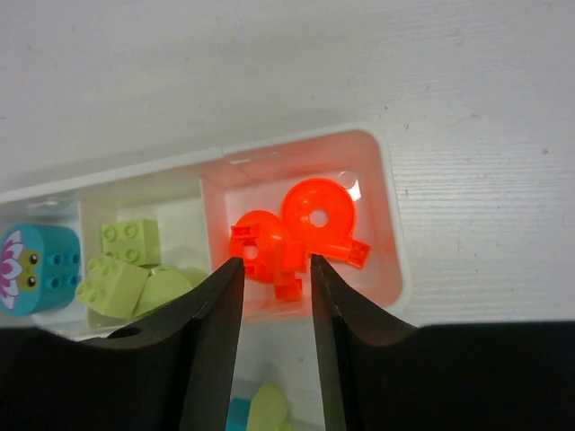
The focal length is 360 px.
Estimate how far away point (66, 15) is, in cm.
29.5
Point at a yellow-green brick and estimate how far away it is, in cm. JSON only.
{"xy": [130, 241], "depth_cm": 23.7}
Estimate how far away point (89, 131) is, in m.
0.28
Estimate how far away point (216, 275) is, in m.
0.12
